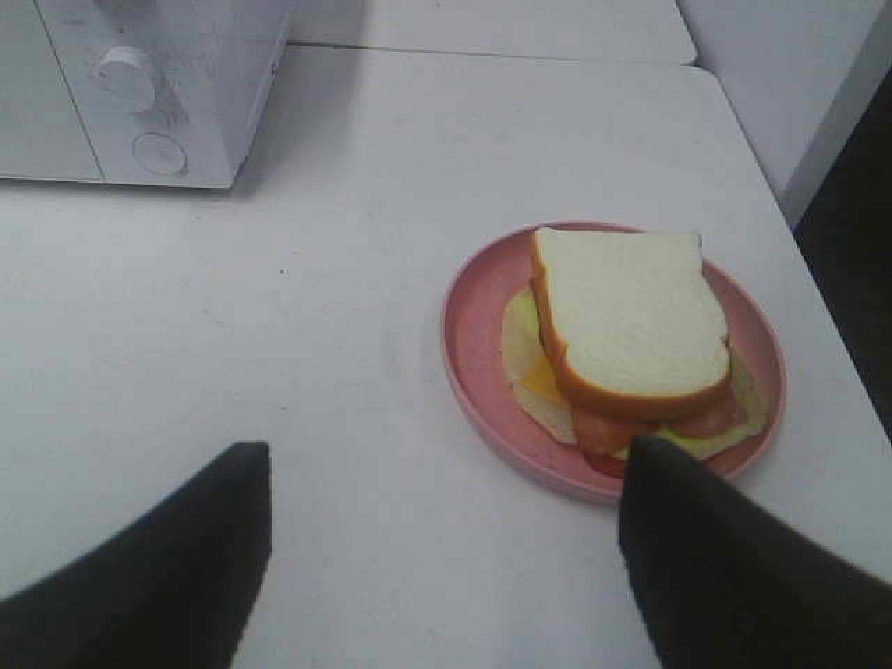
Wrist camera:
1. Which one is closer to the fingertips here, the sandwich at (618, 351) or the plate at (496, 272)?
Out of the sandwich at (618, 351) and the plate at (496, 272), the TCP is closer to the sandwich.
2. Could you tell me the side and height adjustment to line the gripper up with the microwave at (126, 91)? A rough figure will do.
To point right at the microwave at (126, 91), I need to shift 0.19 m left and 0.04 m up.
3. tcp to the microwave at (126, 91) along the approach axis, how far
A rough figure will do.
The along-axis distance from the fingertips to the microwave at (126, 91) works out to 0.35 m.
